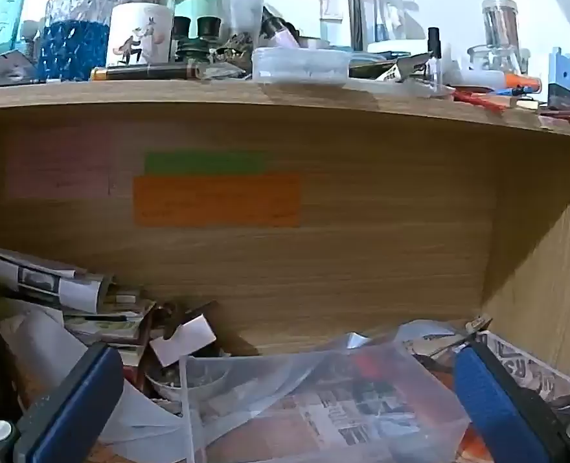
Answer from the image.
**Question:** How much more depth does the spot at <425, 254> have than the spot at <103, 123>?
**Answer:** ~12.7cm

**Question:** Compare the depth of the spot at <324, 157> and the spot at <410, 384>. Which is farther?
**Answer:** the spot at <324, 157>

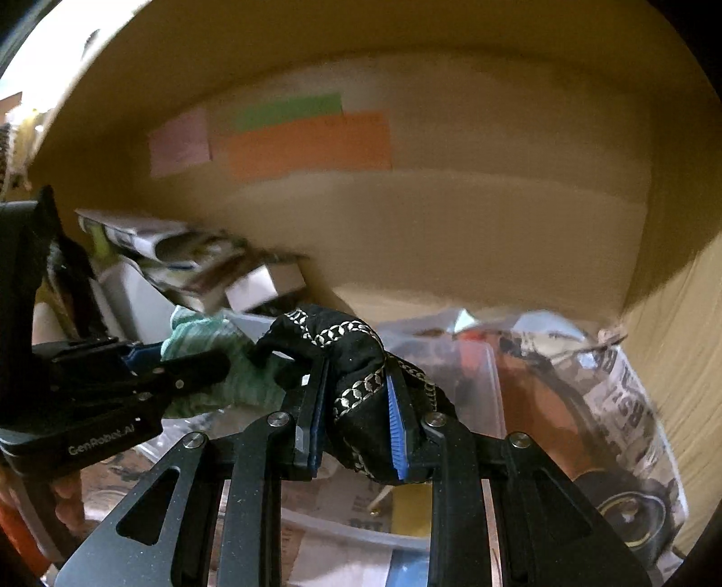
**Question:** How much more depth does the spot at <406, 528> have than the spot at <460, 431>?
**Answer:** ~7.4cm

**Question:** Compare the depth of the spot at <212, 136> and the spot at <198, 442>. Which is farther?
**Answer:** the spot at <212, 136>

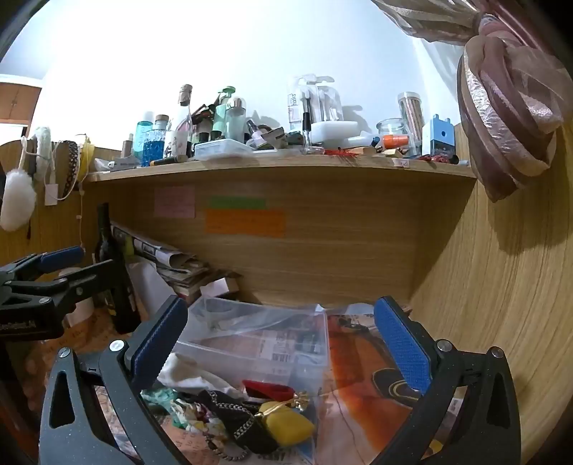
**Question:** How much more depth does the spot at <277, 83> have than the spot at <176, 146>?
**Answer:** ~13.6cm

**Question:** Compare the depth of the spot at <308, 222> and the spot at <297, 339>. Which is farther?
**Answer:** the spot at <308, 222>

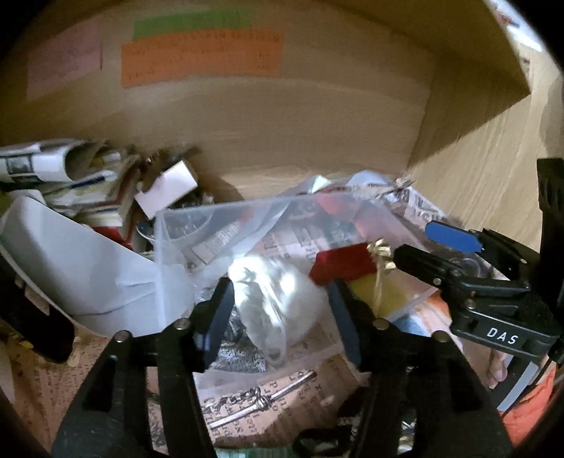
**Question:** Compare the depth of the spot at <312, 155> and the spot at <446, 299>. Which is farther?
**Answer:** the spot at <312, 155>

